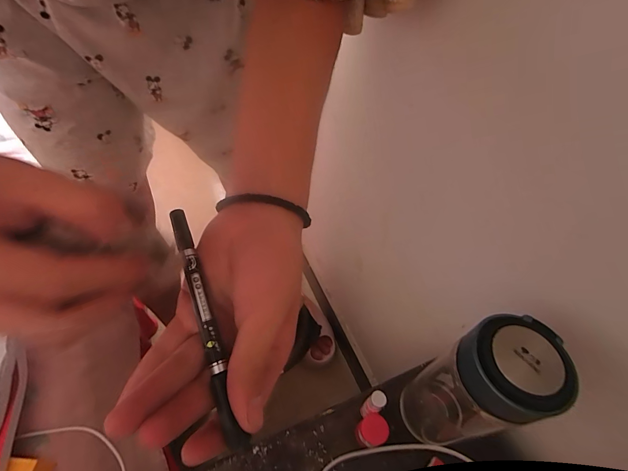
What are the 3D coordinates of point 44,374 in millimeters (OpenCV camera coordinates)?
(-315, 162, 377)

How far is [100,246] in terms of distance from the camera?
152mm

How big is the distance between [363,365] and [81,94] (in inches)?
29.79

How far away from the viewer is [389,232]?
0.502m

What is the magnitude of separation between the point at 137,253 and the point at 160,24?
32.0 centimetres

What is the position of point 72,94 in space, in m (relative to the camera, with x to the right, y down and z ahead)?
(-0.273, -0.159, 0.362)

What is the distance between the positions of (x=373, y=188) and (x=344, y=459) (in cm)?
34.1

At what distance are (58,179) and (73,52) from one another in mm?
290

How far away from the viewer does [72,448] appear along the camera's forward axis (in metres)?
0.354

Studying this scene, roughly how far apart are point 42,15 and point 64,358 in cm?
38.0

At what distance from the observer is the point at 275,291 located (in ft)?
0.601

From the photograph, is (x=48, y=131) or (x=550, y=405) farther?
(x=48, y=131)

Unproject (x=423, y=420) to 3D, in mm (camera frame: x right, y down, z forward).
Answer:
(130, 220, 395)

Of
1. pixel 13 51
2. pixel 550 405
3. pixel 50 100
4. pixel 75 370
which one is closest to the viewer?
pixel 550 405

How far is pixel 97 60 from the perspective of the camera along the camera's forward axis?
1.142 feet

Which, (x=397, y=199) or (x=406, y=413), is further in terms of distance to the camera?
(x=397, y=199)

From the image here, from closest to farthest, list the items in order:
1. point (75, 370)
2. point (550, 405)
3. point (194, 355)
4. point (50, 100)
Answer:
point (194, 355), point (550, 405), point (50, 100), point (75, 370)

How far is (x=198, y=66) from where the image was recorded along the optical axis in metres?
0.393

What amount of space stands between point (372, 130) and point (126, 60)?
0.309 m

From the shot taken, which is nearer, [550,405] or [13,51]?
[550,405]

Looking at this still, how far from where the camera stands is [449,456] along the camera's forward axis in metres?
0.355

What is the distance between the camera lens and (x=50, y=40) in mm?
331

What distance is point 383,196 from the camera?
47.0 centimetres
